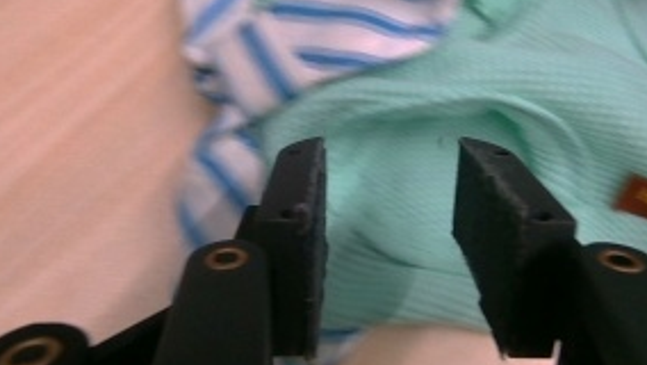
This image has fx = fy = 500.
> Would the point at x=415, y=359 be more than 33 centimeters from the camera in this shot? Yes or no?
No.
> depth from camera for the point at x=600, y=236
12.9 centimeters.
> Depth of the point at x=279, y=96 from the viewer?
11.3 centimeters.
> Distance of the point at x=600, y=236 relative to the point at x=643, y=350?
8.6 centimeters.
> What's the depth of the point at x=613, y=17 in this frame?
16.7 centimeters.
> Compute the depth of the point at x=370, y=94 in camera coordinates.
11.2 centimeters.
